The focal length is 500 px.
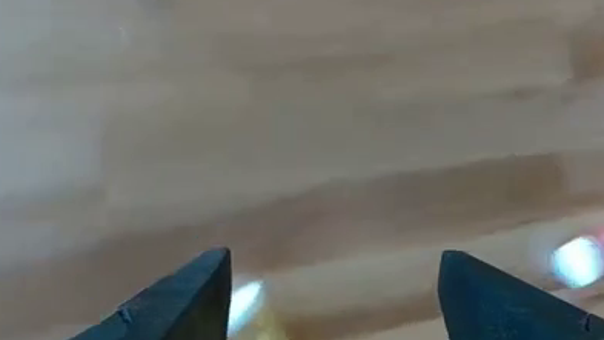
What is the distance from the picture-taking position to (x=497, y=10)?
322 millimetres

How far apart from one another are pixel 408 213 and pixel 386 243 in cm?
2.3

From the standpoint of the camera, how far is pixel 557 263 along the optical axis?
31.5 centimetres

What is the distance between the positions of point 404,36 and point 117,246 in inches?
7.98

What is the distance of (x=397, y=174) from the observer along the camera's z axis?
293mm

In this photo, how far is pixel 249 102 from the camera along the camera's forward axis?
274 millimetres

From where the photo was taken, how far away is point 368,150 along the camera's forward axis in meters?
0.289

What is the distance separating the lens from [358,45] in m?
0.294

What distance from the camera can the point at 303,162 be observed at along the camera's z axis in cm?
27.9

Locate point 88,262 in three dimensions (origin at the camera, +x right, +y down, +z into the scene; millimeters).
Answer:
(-107, 46, 246)

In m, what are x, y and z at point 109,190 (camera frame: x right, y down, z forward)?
(-0.097, 0.010, 0.252)

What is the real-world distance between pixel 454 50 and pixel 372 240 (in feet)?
0.424

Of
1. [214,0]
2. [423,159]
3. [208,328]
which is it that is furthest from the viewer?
[423,159]

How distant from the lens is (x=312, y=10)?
0.289 m

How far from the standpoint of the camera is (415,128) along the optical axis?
298 millimetres

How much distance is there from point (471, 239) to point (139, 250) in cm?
19.2

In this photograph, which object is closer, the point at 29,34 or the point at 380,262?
the point at 29,34

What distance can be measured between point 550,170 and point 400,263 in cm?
12.2

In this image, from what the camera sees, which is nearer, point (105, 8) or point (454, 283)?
point (454, 283)

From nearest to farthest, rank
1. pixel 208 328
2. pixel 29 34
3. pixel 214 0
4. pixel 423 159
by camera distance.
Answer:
pixel 208 328 < pixel 29 34 < pixel 214 0 < pixel 423 159

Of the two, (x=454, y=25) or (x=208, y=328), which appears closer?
(x=208, y=328)

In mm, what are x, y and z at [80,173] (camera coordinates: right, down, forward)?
(-111, 2, 249)
